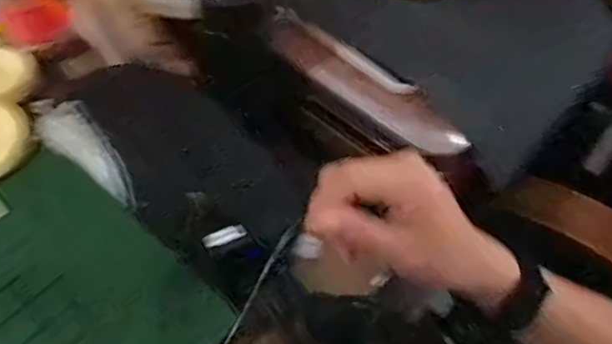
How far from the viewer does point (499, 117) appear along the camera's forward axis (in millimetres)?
799

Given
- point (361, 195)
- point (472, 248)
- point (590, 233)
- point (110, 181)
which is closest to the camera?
point (361, 195)

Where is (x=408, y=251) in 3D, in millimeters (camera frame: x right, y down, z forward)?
(61, 46, 336)

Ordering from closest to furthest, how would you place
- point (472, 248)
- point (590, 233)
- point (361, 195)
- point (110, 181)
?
point (361, 195) < point (472, 248) < point (110, 181) < point (590, 233)

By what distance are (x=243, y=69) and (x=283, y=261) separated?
18.1 centimetres

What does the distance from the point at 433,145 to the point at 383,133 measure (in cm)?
4.3

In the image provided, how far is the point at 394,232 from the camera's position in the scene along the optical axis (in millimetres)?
328

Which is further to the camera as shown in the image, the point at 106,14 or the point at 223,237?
the point at 106,14

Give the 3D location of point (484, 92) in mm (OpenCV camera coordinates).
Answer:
(256, -117, 800)

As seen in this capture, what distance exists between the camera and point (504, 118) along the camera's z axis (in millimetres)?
795

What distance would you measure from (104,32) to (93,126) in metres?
0.092

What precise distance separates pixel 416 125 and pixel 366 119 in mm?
43

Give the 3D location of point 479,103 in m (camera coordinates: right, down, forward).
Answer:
(0.253, -0.101, 0.808)

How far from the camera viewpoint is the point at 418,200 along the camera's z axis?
32.2cm

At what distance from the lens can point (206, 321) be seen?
1.475 feet

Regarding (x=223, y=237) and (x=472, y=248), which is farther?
(x=223, y=237)

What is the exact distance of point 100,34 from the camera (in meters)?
0.522

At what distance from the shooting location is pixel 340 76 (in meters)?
0.484

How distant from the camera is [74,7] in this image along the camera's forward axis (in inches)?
19.88

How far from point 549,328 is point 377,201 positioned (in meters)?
0.206

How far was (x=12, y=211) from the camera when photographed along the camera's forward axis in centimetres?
50.7

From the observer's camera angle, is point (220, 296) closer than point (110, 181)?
Yes

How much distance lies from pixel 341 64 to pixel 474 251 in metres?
0.208
